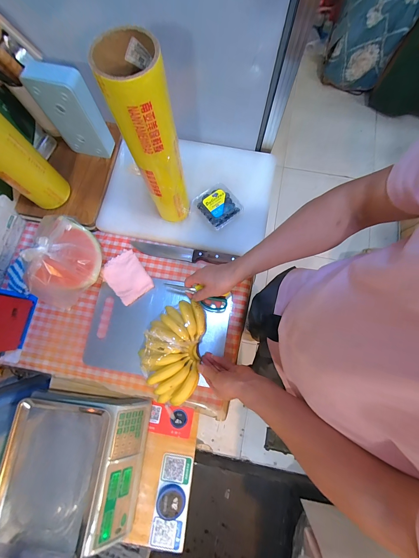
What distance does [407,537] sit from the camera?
245mm

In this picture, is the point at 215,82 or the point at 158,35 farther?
the point at 215,82

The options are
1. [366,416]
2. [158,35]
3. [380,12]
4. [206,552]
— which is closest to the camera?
[366,416]

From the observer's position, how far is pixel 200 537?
1197 millimetres

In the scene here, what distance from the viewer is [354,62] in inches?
65.00

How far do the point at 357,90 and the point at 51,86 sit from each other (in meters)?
2.160

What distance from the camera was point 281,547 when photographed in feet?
3.791

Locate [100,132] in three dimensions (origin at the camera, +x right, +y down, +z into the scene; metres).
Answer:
(-0.270, -0.360, 0.589)

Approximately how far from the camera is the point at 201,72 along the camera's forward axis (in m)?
0.554

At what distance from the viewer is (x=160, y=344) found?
53.0 cm

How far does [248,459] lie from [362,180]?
1474 millimetres

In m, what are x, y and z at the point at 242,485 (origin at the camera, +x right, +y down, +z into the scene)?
(0.170, 1.061, 1.226)

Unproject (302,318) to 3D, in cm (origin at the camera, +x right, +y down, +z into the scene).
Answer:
(15.5, 6.7, 40.0)

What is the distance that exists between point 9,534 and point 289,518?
1187 mm

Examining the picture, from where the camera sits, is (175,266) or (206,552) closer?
(175,266)

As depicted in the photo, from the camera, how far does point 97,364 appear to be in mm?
582

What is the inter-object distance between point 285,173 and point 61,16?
1.440 m

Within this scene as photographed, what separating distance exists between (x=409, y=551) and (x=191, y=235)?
0.598 meters

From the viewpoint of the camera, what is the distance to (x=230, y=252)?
621 millimetres

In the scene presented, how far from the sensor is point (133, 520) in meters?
0.650

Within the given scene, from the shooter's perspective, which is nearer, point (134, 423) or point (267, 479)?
point (134, 423)

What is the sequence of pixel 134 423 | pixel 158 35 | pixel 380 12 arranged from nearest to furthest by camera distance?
pixel 158 35 < pixel 134 423 < pixel 380 12

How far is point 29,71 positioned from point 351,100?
212.0cm
